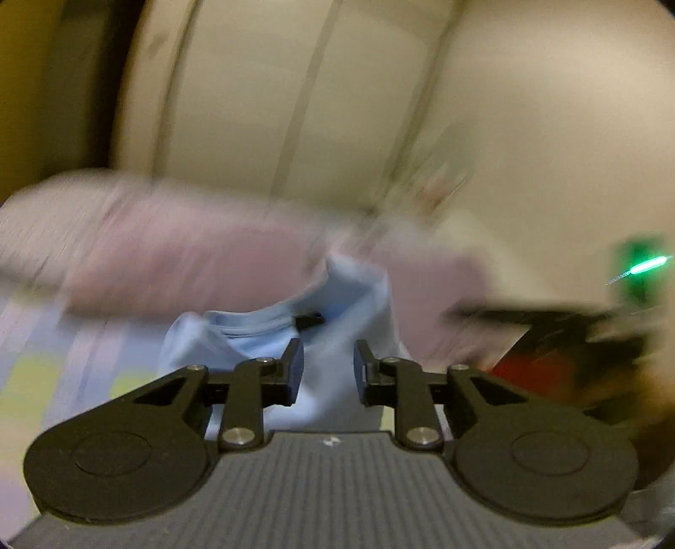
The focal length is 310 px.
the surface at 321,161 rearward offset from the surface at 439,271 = 1.2 m
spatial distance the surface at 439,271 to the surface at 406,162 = 1.4 m
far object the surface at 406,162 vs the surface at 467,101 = the surface at 406,162
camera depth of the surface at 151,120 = 1.6 m
